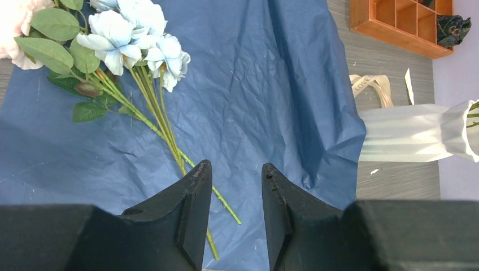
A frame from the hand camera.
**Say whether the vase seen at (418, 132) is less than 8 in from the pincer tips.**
No.

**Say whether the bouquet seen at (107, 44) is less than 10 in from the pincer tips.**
Yes.

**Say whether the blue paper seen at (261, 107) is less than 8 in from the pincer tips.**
No.

